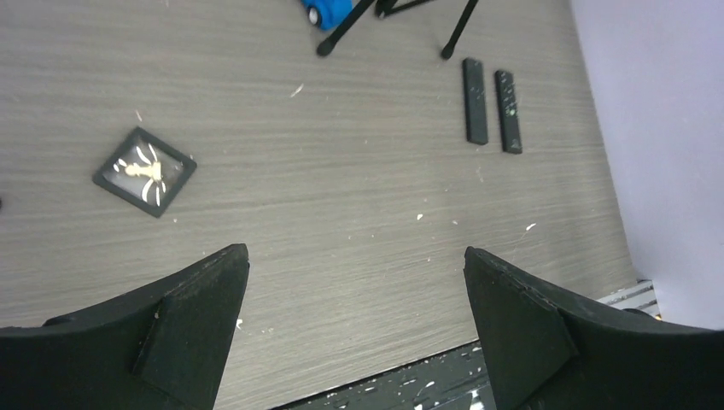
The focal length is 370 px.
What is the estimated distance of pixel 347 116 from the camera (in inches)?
20.10

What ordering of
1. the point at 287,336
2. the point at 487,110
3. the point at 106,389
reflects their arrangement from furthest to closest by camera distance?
the point at 487,110
the point at 287,336
the point at 106,389

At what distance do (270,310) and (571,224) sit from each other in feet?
1.880

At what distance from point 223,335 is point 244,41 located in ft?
1.422

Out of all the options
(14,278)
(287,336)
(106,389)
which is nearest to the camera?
(106,389)

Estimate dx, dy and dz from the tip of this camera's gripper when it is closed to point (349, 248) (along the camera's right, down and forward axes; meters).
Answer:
(-0.013, 0.037, 0.326)

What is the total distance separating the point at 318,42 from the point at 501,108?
0.344 m

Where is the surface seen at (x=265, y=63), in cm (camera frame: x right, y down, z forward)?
(-12.4, -18.1, 46.9)

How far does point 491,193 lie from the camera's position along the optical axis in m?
0.608

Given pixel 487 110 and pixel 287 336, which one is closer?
pixel 287 336

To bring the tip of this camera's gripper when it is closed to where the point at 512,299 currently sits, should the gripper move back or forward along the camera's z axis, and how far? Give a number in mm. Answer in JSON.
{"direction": "back", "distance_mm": 47}

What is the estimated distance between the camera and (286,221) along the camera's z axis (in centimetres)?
44.5

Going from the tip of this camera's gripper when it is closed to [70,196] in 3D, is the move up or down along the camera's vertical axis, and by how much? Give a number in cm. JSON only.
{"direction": "up", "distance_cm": 2.7}

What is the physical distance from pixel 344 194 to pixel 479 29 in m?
0.427

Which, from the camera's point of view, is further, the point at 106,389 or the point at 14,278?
the point at 14,278

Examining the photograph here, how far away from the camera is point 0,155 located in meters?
0.335

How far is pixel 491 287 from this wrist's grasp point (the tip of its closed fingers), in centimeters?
5.5

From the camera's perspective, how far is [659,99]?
710 mm

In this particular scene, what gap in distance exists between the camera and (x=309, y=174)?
0.469 m

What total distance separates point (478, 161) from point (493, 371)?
0.527m

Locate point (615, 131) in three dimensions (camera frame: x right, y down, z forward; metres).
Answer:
(0.542, -0.160, 0.782)

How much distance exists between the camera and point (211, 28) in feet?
1.461

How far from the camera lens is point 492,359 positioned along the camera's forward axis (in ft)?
0.388

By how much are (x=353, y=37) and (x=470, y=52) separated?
9.13 inches

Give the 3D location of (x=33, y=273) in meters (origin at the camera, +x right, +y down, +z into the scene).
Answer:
(-0.297, 0.062, 0.330)

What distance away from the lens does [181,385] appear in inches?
3.71

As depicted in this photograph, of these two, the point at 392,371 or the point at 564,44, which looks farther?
the point at 564,44
